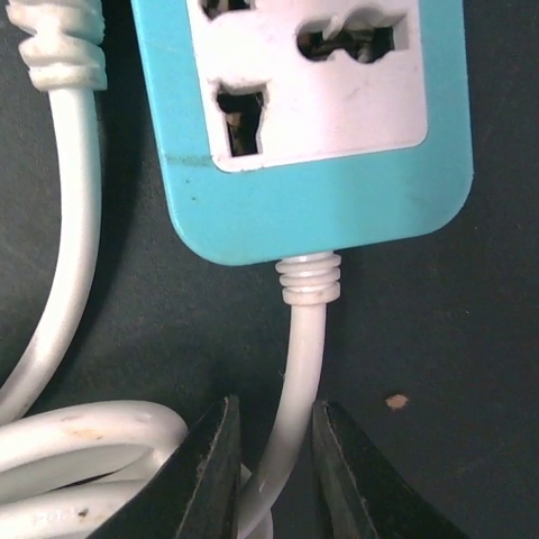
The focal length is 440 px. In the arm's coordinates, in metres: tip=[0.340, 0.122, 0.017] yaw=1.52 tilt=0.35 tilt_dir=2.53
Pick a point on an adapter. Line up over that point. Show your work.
Adapter: at (311, 118)
Where the gripper would land: (276, 423)
Error right in the image ≈ 0.002 m
Error up in the image ≈ 0.060 m
Image right, in the arm's axes = (cos(yaw), sin(yaw)) = (cos(1.52), sin(1.52)) = (0.051, 0.999)
Image up, in the arm's axes = (-sin(yaw), cos(yaw)) = (-0.999, 0.051)
Move = error right · image right + error up · image up = 0.002 · (0.051, 0.999) + 0.060 · (-0.999, 0.051) = (-0.060, 0.005) m
Target = tip + move = (0.340, 0.122) + (-0.060, 0.005) = (0.280, 0.127) m
Length of the move = √((-0.060)² + 0.005²) = 0.060 m
Already lined up (within 0.02 m)? 0.060 ≥ 0.02, so no
